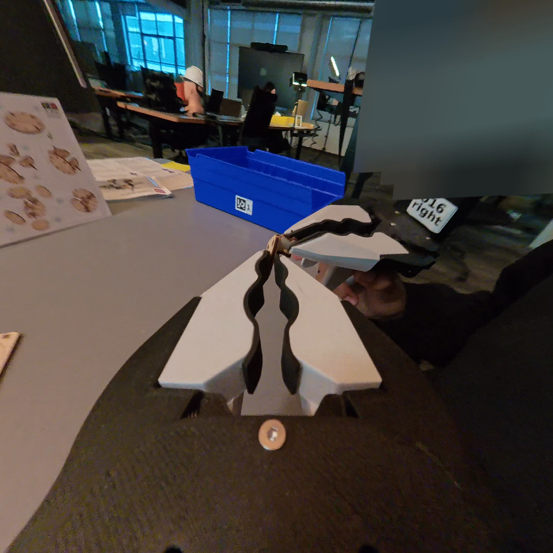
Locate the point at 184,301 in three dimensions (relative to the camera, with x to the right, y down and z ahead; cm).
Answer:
(-10.8, 2.9, 27.4)

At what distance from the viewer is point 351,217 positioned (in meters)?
0.188

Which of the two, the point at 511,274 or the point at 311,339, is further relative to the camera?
the point at 511,274

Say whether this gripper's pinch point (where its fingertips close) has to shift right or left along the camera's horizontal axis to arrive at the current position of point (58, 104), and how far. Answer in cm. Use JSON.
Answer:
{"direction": "left", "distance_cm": 31.7}

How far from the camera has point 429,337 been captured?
0.298 m

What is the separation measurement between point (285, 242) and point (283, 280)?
0.034m

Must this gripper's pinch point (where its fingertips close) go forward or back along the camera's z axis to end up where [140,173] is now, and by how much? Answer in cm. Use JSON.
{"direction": "forward", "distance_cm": 46.5}

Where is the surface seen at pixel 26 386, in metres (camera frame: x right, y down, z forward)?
(-0.190, 0.084, 0.176)

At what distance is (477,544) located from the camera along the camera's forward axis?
37 mm

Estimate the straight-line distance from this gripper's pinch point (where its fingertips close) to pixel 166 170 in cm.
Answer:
68.1

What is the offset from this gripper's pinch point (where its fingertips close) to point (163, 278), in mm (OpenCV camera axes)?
(-146, 18, 146)

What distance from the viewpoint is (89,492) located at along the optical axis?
4.3 centimetres

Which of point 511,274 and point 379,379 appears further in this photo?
point 511,274

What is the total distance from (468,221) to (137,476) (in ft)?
7.146

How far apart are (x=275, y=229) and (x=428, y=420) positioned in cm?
42.3

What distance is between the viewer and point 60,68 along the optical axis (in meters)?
0.348

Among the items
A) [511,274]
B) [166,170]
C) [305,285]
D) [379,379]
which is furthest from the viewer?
[166,170]

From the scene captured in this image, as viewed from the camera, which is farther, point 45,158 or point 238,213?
point 238,213

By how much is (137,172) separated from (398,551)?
77.2 cm

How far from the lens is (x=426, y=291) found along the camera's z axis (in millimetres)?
317

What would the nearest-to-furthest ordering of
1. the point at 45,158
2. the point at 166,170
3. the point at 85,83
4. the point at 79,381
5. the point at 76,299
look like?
the point at 79,381
the point at 76,299
the point at 45,158
the point at 85,83
the point at 166,170

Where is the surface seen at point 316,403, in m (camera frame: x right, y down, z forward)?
(0.012, 0.040, 0.073)

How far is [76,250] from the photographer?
317mm

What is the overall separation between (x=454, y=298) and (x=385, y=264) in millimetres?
229

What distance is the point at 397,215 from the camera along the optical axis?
0.744 feet

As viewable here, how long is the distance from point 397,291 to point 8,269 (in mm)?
445

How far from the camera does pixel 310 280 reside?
0.106 metres
